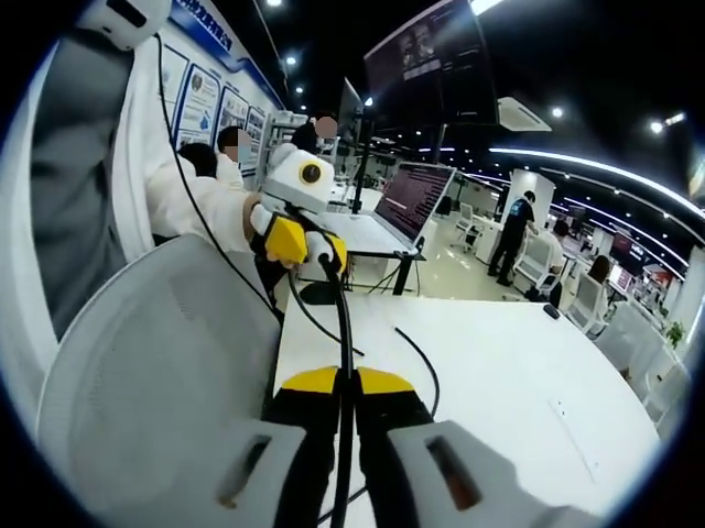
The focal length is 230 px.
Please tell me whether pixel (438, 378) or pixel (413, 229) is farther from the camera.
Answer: pixel (413, 229)
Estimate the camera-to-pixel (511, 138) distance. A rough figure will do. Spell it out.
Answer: three thousand three hundred twenty-five millimetres
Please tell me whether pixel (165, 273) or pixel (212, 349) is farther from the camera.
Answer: pixel (212, 349)
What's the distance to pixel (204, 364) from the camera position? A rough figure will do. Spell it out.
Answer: two hundred fifteen millimetres
